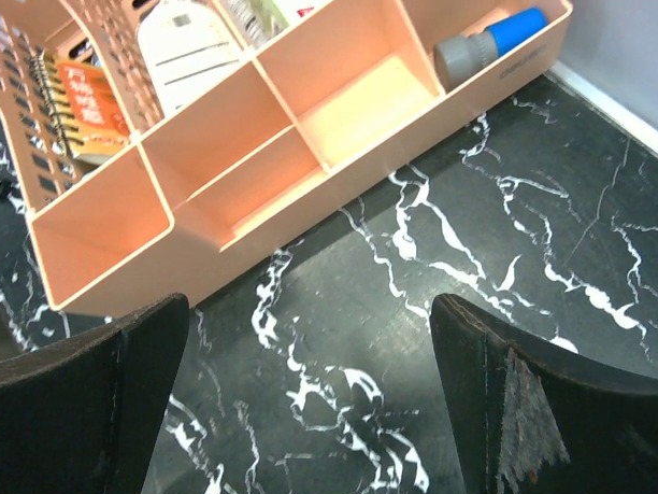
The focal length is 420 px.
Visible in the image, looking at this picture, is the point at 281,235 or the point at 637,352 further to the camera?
the point at 281,235

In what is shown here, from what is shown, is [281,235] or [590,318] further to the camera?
[281,235]

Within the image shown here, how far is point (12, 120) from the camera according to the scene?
0.286m

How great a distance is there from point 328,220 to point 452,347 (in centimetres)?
17.3

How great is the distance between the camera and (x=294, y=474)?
24.9cm

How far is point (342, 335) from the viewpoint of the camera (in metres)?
0.264

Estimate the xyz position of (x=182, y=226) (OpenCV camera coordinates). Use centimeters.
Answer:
(-7.7, -1.1, 22.2)

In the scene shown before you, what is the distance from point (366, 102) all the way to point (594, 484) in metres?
0.247

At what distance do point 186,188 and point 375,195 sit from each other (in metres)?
0.120

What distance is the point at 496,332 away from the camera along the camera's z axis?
102 mm

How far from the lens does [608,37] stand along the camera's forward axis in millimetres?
261

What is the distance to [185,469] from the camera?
27.0 cm

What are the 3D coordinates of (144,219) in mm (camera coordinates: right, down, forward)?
(-126, -19, 289)

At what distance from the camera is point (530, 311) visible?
236mm

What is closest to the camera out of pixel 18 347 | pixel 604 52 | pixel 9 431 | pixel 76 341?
pixel 9 431

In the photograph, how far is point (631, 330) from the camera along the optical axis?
0.218 meters

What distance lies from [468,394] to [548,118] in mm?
216

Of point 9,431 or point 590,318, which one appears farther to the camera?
point 590,318

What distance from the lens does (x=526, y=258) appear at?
0.244m

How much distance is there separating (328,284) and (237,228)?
75 millimetres

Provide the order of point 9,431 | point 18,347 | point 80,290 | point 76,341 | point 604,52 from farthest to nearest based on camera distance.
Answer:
1. point 18,347
2. point 604,52
3. point 80,290
4. point 76,341
5. point 9,431

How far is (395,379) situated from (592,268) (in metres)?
0.127

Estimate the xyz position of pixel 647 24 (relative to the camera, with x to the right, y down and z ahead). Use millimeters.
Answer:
(178, -124, 234)
